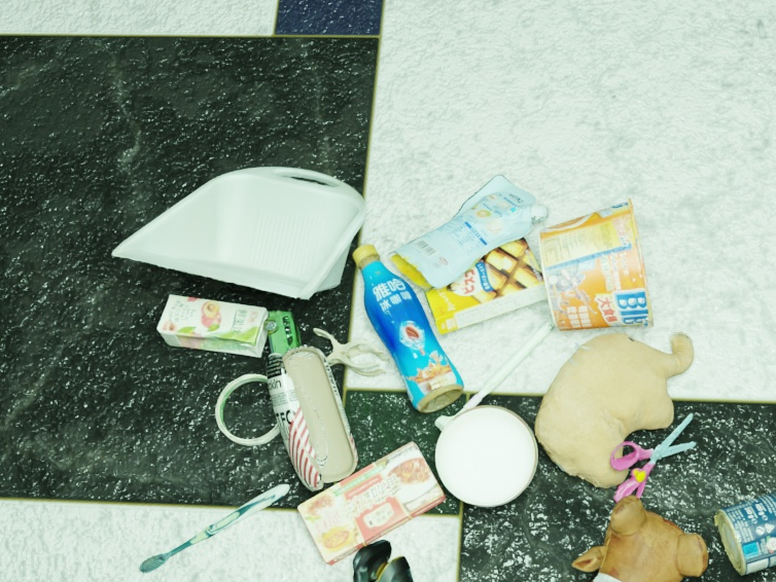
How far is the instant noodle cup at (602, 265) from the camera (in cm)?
109.0
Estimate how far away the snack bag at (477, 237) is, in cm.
114.8
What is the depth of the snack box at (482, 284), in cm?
113.3
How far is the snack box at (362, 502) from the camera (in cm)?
107.7
